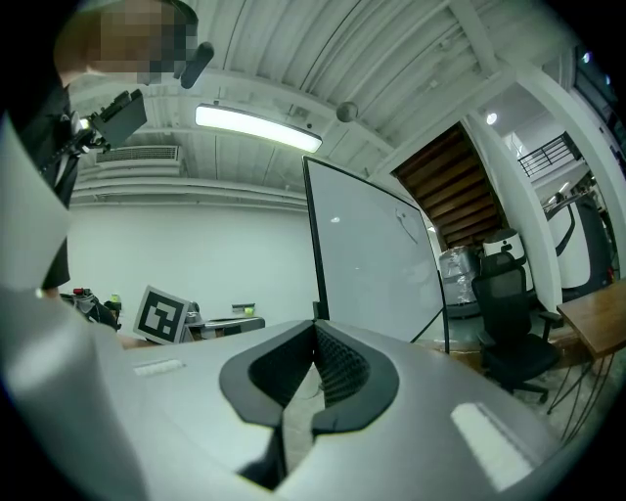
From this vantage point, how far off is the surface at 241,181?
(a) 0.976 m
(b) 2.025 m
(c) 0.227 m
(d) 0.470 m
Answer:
(b)
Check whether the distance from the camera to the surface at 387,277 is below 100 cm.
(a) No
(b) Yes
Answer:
(b)
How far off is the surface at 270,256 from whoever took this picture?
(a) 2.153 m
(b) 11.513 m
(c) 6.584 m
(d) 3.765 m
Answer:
(a)
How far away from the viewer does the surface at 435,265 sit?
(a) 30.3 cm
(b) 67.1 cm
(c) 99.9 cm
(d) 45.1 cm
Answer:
(c)
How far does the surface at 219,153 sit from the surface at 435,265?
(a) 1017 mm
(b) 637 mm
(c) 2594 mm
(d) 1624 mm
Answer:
(c)
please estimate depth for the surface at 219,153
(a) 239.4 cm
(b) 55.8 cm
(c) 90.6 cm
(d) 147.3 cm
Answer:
(d)
